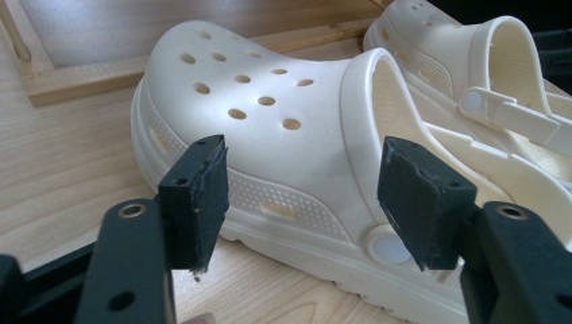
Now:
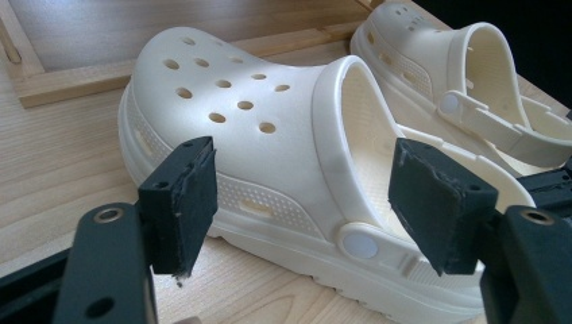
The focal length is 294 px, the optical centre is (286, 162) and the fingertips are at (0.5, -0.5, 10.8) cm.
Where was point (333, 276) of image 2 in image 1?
[359, 281]
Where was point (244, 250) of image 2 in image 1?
[263, 254]
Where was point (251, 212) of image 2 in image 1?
[273, 214]
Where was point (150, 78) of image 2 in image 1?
[165, 73]
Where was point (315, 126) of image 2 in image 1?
[344, 122]
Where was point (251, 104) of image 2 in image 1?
[273, 100]
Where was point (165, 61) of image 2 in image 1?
[180, 55]
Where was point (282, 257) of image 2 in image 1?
[304, 261]
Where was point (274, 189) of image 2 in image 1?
[299, 190]
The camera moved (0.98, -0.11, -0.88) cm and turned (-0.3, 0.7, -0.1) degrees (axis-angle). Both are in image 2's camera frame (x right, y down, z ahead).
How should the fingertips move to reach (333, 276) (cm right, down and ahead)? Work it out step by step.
Match in image 1: (359, 281)
Lens distortion: small
Without the rotation = (359, 281) rotated by (0.3, -0.7, 0.1) degrees = (355, 279)
Disparity in x = 355 − 333 = 22 px
Pixels from centre = 355 − 286 = 69 px
Depth = (focal length × move right − pixels from centre × move ahead) ÷ disparity = (294 × 0.98 − 69 × (-0.88)) ÷ 22 = (288.12 − (-60.72)) ÷ 22 = 348.84 ÷ 22 = 15.9 cm
Right of the camera = (x − centre x) × depth ÷ focal length = (333 − 286) × 15.9 ÷ 294 = 2.5 cm
Down from the camera = (y − centre y) × depth ÷ focal length = (276 − 162) × 15.9 ÷ 294 = 6.2 cm
Offset = (right, down, depth) − fingertips = (2.5, 6.2, 15.9) − (0.5, -0.5, 10.8) = (2.0, 6.7, 5.1) cm
Is that point where the fingertips would close? no
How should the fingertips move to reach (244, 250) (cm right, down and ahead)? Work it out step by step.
Match in image 1: (263, 254)
Lens distortion: small
Without the rotation = (263, 254) rotated by (0.3, -0.7, 0.1) degrees = (259, 252)
Disparity in x = 259 − 244 = 15 px
Pixels from centre = 259 − 286 = -27 px
Depth = (focal length × move right − pixels from centre × move ahead) ÷ disparity = (294 × 0.98 − (-27) × (-0.88)) ÷ 15 = (288.12 − 23.76) ÷ 15 = 264.36 ÷ 15 = 17.6 cm
Right of the camera = (x − centre x) × depth ÷ focal length = (244 − 286) × 17.6 ÷ 294 = -2.5 cm
Down from the camera = (y − centre y) × depth ÷ focal length = (250 − 162) × 17.6 ÷ 294 = 5.3 cm
Offset = (right, down, depth) − fingertips = (-2.5, 5.3, 17.6) − (0.5, -0.5, 10.8) = (-3.0, 5.8, 6.8) cm
Is that point where the fingertips would close? no
